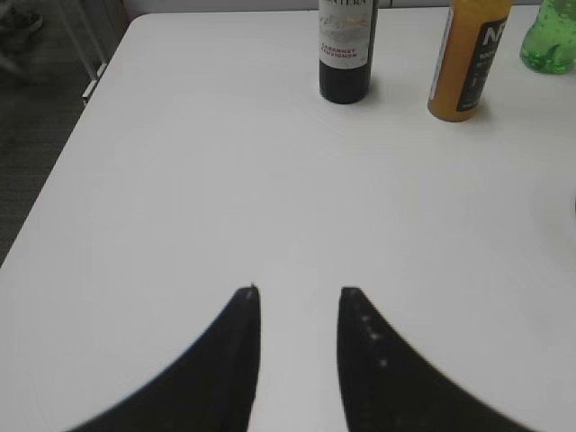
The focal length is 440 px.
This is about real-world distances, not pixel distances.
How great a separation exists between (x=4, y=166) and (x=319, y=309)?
1619 mm

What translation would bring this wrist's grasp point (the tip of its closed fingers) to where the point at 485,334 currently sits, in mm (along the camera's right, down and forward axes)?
(148, 68, 223)

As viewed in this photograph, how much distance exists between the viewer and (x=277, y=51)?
0.62 m

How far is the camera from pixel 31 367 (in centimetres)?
35.7

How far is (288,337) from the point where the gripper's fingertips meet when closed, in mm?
247

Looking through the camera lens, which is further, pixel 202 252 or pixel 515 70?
pixel 515 70

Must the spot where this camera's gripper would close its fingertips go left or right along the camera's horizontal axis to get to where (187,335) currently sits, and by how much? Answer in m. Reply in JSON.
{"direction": "left", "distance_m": 0.087}

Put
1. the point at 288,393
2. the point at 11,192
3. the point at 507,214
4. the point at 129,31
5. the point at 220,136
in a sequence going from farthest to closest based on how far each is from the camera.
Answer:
the point at 11,192
the point at 129,31
the point at 220,136
the point at 507,214
the point at 288,393

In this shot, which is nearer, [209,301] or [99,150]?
[209,301]

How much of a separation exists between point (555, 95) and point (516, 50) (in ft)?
0.32

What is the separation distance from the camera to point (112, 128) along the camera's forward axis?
54.5 cm

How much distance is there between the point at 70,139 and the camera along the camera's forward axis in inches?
21.14

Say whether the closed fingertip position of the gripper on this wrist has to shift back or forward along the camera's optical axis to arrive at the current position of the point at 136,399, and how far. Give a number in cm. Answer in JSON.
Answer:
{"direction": "back", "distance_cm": 5.1}

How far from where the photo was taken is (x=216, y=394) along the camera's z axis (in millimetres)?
71

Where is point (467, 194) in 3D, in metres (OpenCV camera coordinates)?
(0.172, -0.008, 0.431)

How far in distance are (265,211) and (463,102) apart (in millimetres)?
244

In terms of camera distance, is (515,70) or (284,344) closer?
(284,344)

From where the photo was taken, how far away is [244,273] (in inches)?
15.62

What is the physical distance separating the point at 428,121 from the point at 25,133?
65.81 inches

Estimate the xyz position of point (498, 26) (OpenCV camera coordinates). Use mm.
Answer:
(194, -166, 417)

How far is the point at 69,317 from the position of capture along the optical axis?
1.257ft

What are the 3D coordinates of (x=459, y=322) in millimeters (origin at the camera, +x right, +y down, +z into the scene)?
(133, 94, 351)

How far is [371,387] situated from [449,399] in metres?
0.01

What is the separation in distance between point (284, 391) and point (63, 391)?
17.1cm

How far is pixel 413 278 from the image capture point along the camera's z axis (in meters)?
0.38

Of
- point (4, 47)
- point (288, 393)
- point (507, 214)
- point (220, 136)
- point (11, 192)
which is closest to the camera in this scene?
point (288, 393)

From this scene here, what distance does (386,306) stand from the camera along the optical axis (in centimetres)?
36.4
